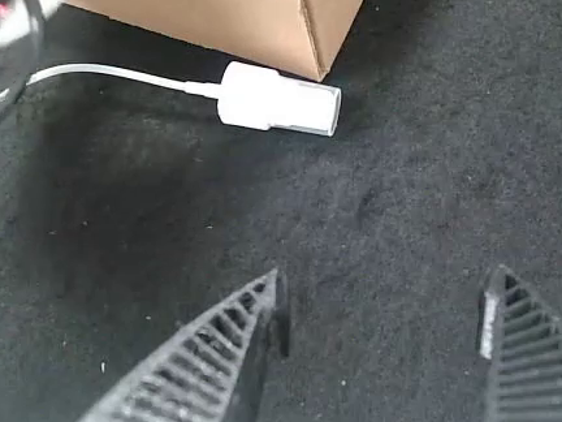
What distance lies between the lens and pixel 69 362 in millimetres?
207

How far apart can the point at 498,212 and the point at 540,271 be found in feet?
0.077

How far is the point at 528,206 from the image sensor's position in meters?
0.196

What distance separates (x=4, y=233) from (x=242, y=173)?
0.091 meters

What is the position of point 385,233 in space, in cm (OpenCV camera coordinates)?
(3.6, 0.8, 20.1)

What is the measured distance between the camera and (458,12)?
22.4 cm

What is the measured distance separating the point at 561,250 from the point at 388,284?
58 mm

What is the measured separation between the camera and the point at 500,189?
0.199m

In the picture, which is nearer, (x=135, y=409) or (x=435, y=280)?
(x=135, y=409)

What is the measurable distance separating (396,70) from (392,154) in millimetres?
34

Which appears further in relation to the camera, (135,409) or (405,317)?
(405,317)

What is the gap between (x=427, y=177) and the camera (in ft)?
0.672

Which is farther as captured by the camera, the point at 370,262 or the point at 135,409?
the point at 370,262

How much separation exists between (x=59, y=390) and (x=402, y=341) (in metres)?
0.116

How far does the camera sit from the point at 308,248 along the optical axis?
205mm

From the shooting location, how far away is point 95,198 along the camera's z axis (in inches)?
8.86

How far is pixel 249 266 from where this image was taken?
20.6 centimetres

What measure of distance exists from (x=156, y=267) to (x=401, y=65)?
11.7cm

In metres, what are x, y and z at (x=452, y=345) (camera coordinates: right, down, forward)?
(0.055, 0.043, 0.187)

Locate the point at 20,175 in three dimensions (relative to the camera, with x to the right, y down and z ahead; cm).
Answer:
(-10.0, -1.4, 23.4)

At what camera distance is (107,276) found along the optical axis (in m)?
0.215
